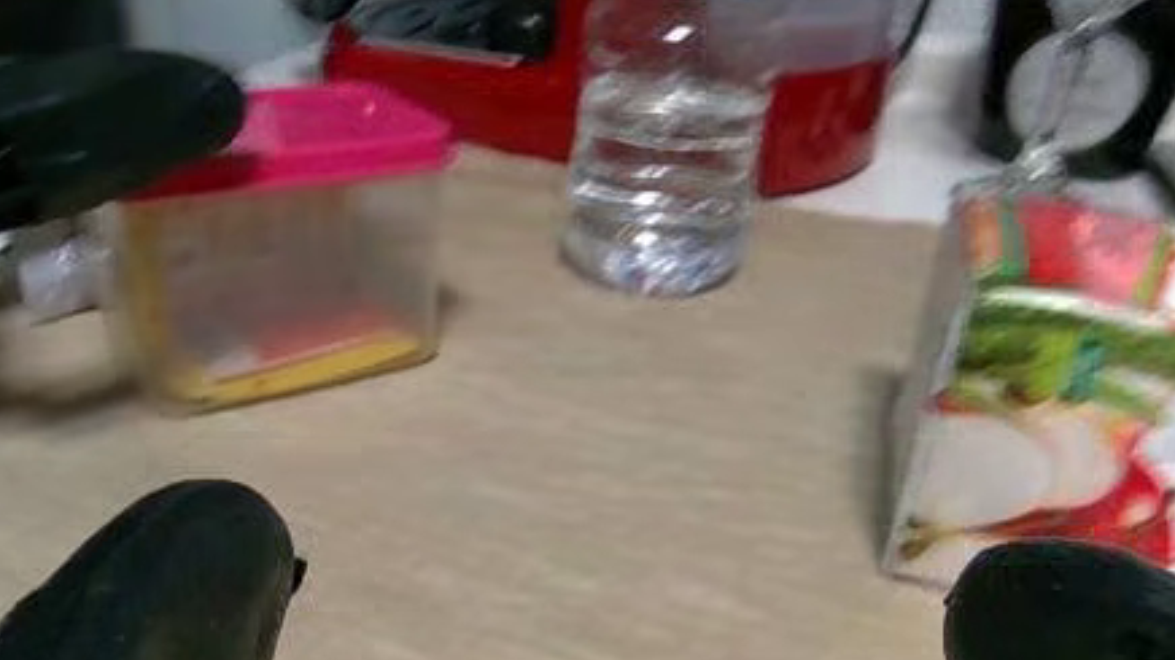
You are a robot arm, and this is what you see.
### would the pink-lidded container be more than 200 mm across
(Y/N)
N

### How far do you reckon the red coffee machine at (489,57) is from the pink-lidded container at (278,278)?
Approx. 236 mm

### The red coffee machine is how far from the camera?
Approx. 452 mm

